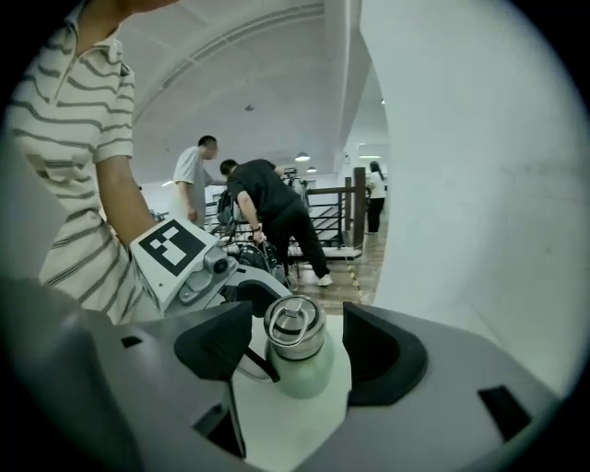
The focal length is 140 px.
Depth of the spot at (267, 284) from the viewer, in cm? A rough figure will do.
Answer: Estimated at 16 centimeters.
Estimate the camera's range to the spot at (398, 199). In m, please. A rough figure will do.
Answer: Roughly 0.55 meters.
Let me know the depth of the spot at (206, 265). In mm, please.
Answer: 127 millimeters, roughly.
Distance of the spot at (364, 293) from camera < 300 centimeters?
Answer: yes
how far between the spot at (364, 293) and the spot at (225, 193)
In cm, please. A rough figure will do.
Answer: Just about 182 centimeters.
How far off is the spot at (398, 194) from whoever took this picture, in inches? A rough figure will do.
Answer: Depth: 22 inches.
